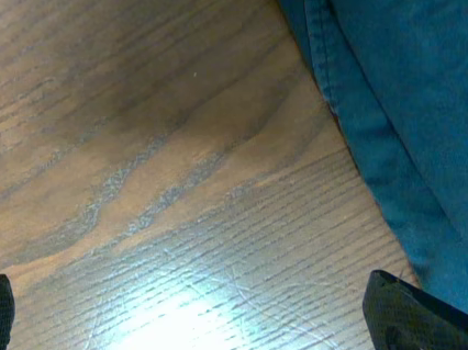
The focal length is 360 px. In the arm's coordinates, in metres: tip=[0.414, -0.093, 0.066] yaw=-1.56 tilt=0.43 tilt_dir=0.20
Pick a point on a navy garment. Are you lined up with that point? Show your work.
Navy garment: at (420, 43)
Spot straight below the gripper: (200, 243)
Error right in the picture ≈ 0.096 m
Error up in the picture ≈ 0.091 m
Picture right, in the arm's axes = (cos(yaw), sin(yaw)) = (cos(-1.56), sin(-1.56)) = (0.011, -1.000)
Picture up, in the arm's axes = (-sin(yaw), cos(yaw)) = (1.000, 0.011)
Move = error right × picture right + error up × picture up = 0.096 × (0.011, -1.000) + 0.091 × (1.000, 0.011) = (0.092, -0.095) m
Goal = tip + move = (0.414, -0.093) + (0.092, -0.095) = (0.506, -0.188) m
Distance to move = √(0.092² + (-0.095)²) = 0.132 m
Lined up (within 0.02 m)? 0.132 ≥ 0.02, so no
